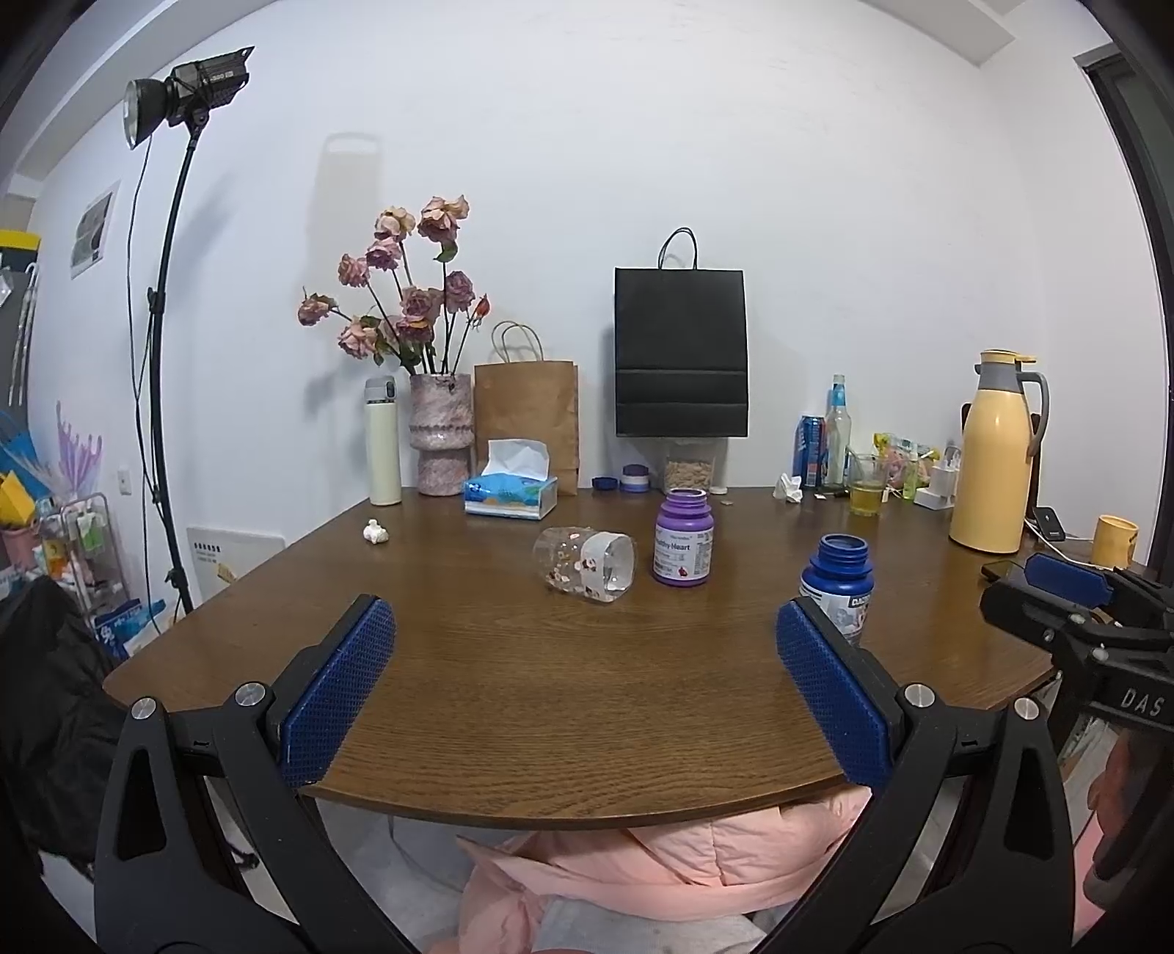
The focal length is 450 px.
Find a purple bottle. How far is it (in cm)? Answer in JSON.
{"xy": [682, 551], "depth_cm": 46.3}
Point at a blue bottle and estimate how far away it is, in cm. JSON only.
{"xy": [837, 577], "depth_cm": 29.6}
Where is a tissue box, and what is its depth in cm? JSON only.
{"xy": [495, 494], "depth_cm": 71.8}
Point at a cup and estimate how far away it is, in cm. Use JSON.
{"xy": [866, 475], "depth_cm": 74.8}
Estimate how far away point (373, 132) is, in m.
0.812
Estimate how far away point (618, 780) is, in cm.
20.9
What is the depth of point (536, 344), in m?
0.923
